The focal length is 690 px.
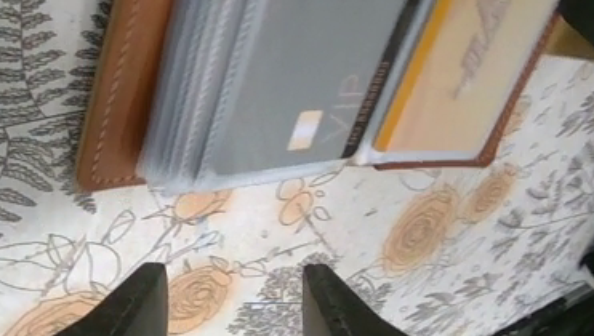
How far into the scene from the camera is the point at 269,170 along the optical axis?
17.2cm

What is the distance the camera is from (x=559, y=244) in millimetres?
384

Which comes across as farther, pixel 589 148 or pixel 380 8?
pixel 589 148

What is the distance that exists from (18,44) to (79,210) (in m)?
0.046

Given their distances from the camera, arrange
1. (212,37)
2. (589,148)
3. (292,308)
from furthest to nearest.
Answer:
(589,148) > (292,308) > (212,37)

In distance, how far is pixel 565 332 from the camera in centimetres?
45.4

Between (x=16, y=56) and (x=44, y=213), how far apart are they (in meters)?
0.040

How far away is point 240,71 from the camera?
0.147 m

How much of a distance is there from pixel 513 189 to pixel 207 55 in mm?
204

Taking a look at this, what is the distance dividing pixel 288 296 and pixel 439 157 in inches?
2.76

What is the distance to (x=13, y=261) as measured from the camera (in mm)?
156

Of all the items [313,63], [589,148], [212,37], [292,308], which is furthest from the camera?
[589,148]

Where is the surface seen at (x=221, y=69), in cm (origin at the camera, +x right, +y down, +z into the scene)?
(-1.6, -2.1, 14.4)

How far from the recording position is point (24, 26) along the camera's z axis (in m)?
0.129

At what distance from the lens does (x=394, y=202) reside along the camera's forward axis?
25.1 centimetres

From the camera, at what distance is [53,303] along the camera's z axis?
17.1 centimetres

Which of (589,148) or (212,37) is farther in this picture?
(589,148)

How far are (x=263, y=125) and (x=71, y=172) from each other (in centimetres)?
4.5

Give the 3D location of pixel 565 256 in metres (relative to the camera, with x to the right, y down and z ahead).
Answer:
(0.153, 0.051, 0.405)

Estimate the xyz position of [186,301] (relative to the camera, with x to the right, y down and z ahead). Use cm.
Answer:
(-3.4, 4.0, 20.6)

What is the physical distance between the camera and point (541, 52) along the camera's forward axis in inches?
9.38

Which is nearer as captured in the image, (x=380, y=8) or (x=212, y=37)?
(x=212, y=37)

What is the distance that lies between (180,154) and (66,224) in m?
0.034
